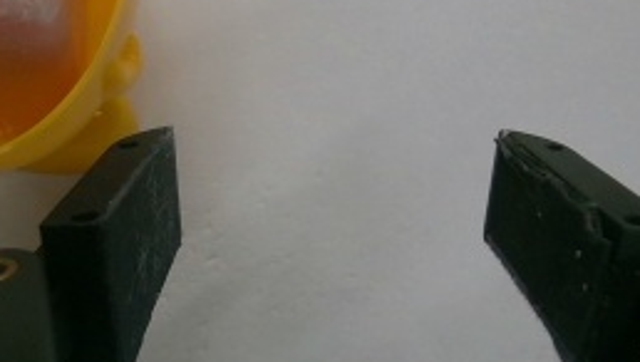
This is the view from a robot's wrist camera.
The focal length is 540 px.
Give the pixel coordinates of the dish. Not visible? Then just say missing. (100, 70)
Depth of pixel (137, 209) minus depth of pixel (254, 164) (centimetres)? -7.6 centimeters.
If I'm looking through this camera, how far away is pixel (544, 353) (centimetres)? 15.2 centimeters.
